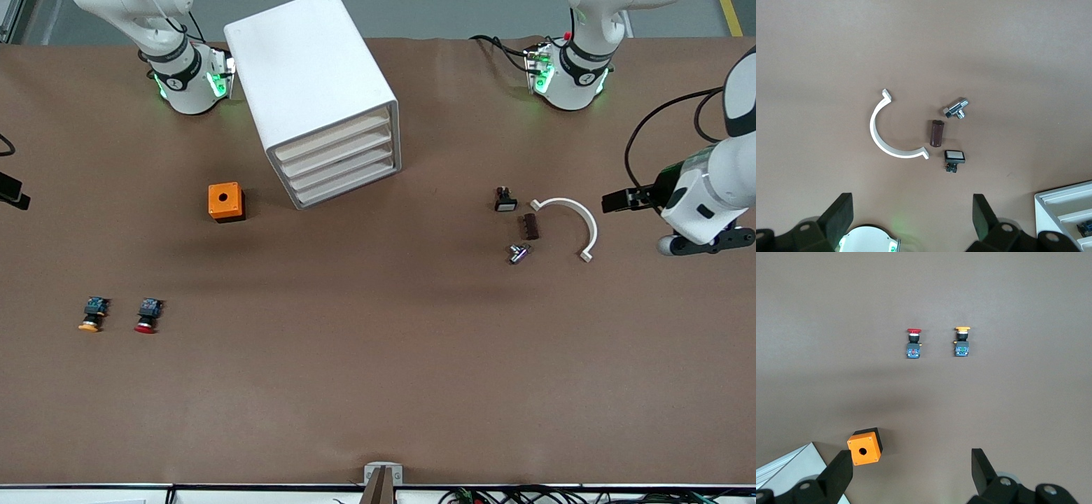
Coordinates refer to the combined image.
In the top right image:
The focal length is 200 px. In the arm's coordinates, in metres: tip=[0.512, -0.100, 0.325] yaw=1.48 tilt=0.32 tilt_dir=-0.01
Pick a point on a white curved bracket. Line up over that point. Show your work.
White curved bracket: at (873, 130)
Going straight down, the gripper lands at: (916, 98)
Offset right in the image ≈ -0.104 m
Offset up in the image ≈ -0.070 m
Image right, in the arm's axes = (cos(yaw), sin(yaw)) = (cos(1.48), sin(1.48)) = (0.091, 0.996)
Image up, in the arm's axes = (-sin(yaw), cos(yaw)) = (-0.996, 0.091)
Move = offset right * image right + offset up * image up = -0.104 * (0.091, 0.996) + (-0.070) * (-0.996, 0.091) = (0.060, -0.110) m
New position = tip + move = (0.512, -0.100) + (0.060, -0.110) = (0.572, -0.210) m
Length of the move = sqrt(0.060^2 + (-0.110)^2) = 0.125 m
Lined up to begin with (within 0.02 m)? 0.125 >= 0.02, so no
